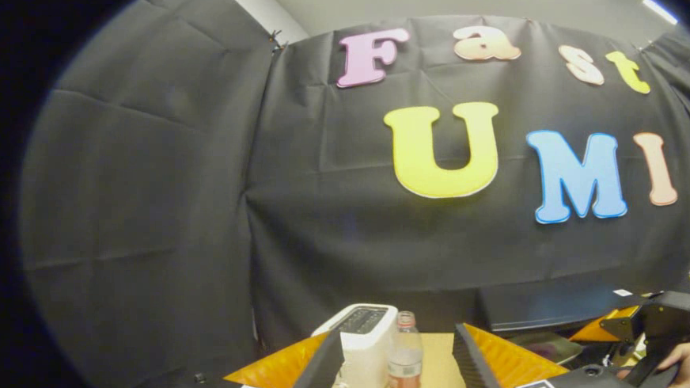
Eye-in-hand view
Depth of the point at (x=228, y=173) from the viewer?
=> Approximately 77.8 cm.
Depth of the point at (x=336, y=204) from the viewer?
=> Approximately 77.6 cm.
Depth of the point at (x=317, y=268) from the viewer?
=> Approximately 77.0 cm.
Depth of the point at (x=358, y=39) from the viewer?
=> Approximately 94.1 cm.
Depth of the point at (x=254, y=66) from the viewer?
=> Approximately 95.6 cm.
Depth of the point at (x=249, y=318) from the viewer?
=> Approximately 69.2 cm.
